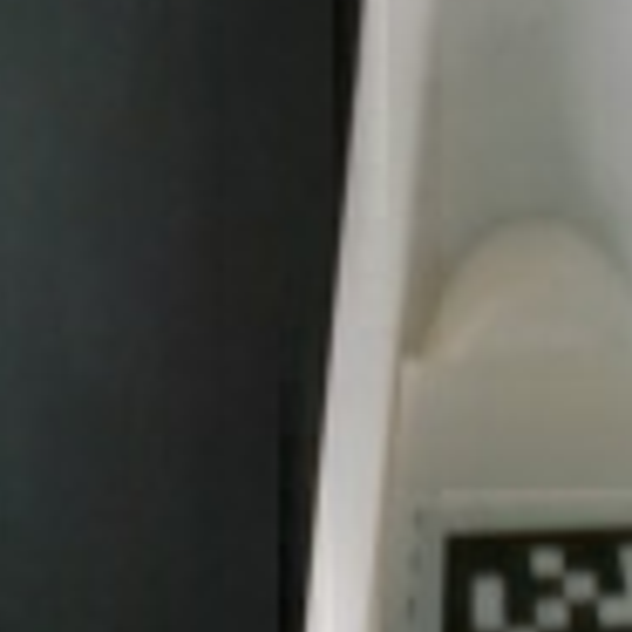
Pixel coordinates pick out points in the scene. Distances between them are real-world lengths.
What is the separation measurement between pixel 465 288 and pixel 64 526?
6.3cm

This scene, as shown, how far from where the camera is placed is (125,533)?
0.531 feet

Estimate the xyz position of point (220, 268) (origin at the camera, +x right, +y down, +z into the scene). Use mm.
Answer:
(-13, -4, 153)

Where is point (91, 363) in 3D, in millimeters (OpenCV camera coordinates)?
(-31, 4, 158)

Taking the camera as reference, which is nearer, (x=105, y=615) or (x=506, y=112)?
(x=506, y=112)

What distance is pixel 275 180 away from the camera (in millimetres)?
149

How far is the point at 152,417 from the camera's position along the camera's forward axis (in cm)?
15.8

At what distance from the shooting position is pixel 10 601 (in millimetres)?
167

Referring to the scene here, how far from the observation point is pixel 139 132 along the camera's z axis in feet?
0.49

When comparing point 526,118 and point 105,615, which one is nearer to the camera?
point 526,118

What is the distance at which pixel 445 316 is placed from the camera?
142mm

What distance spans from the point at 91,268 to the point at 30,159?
0.036 feet

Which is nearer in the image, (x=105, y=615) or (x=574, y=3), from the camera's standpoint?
(x=574, y=3)

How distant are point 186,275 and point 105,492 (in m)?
0.02

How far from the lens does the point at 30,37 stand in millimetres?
151

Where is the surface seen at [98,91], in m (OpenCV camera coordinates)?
(-0.028, -0.017, 0.151)

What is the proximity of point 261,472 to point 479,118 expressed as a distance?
0.141ft

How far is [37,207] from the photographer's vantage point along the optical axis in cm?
15.5

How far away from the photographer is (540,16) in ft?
0.45

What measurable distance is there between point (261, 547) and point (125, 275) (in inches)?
1.12
